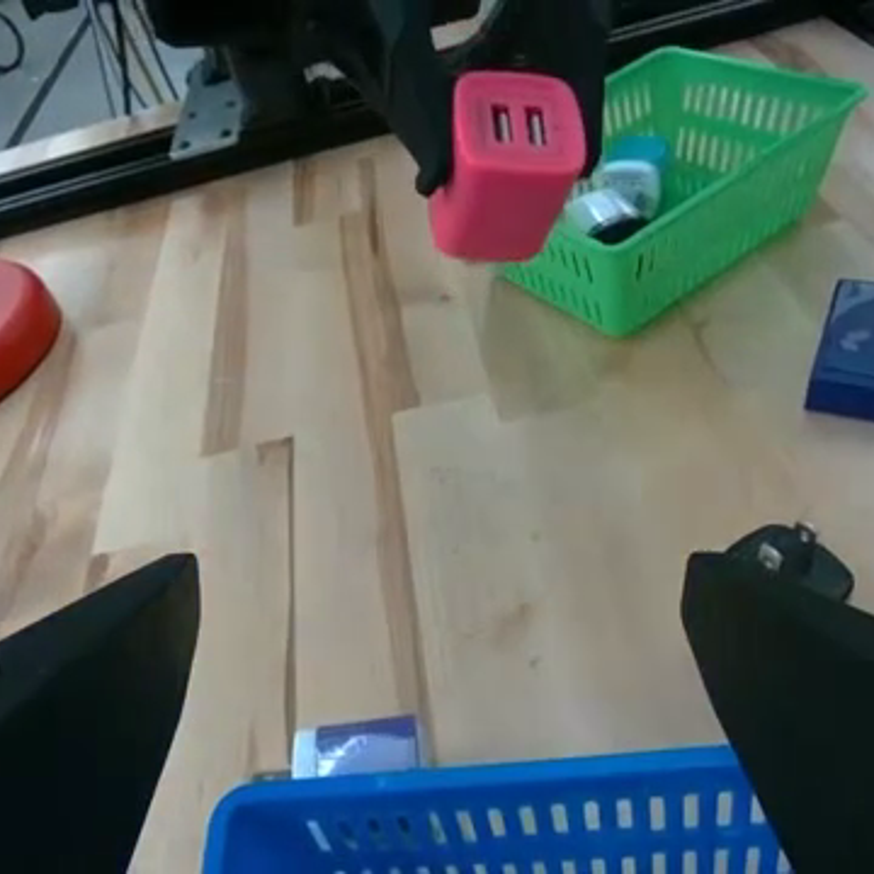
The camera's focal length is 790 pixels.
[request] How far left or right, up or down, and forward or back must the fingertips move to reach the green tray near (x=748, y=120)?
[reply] right 7 in / up 3 in / forward 12 in
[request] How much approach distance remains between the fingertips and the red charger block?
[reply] 4 in
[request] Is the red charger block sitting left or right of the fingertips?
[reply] right
